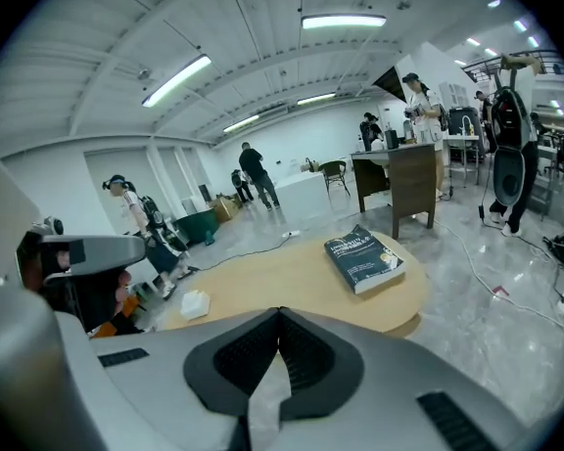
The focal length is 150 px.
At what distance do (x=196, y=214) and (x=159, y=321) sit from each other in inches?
80.29

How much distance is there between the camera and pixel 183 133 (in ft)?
10.81

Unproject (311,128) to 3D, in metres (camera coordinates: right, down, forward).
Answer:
(1.056, -3.448, 4.681)

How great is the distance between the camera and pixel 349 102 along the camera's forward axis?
4.16 metres

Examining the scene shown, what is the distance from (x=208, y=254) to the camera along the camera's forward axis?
222.9cm

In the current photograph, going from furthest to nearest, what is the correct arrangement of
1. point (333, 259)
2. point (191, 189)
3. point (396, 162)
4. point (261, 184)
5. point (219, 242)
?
point (191, 189) > point (261, 184) > point (219, 242) > point (396, 162) > point (333, 259)

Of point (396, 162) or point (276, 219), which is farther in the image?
point (276, 219)

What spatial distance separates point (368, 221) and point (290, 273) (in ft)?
4.65

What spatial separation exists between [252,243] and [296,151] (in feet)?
14.11

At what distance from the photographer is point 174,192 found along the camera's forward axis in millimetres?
2946

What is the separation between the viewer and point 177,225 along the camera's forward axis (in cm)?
267.4

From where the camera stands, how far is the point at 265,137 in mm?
4897

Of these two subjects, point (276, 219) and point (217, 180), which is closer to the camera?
point (276, 219)

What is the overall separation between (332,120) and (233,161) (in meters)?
3.93

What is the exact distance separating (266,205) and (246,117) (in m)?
2.99

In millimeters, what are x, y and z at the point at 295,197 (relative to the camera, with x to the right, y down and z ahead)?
(196, -421, 2156)

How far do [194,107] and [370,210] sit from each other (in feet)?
13.04

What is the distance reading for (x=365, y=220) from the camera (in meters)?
1.59

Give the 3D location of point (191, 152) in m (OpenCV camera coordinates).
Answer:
(-2.823, -2.334, 3.947)

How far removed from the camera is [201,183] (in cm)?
421.0

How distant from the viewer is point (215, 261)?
191.4cm

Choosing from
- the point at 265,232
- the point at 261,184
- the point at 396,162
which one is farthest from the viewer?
the point at 261,184
